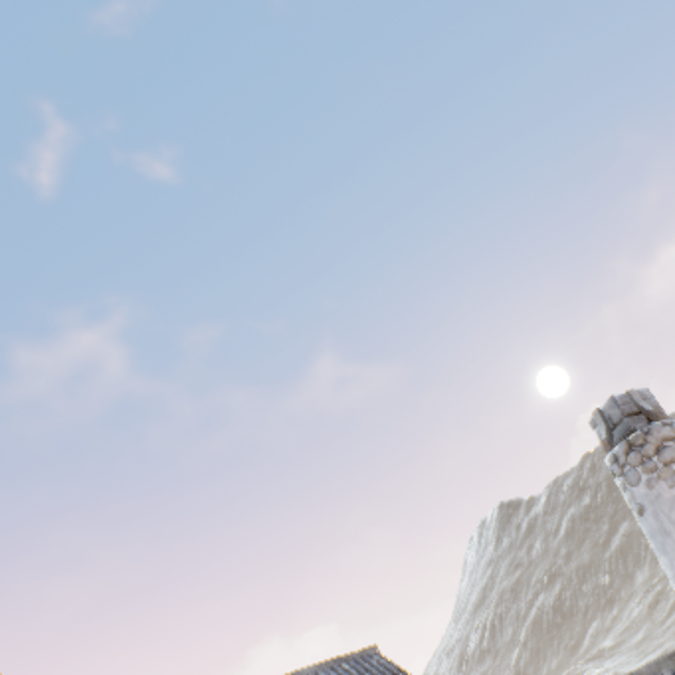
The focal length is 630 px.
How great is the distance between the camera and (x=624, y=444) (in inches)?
202

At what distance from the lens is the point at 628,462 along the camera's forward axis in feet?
16.7

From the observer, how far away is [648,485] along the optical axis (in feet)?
16.0

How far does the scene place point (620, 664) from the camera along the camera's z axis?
2254 inches

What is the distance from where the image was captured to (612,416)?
5.39 meters

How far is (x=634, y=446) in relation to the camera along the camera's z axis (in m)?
5.07

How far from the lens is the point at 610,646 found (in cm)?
6501
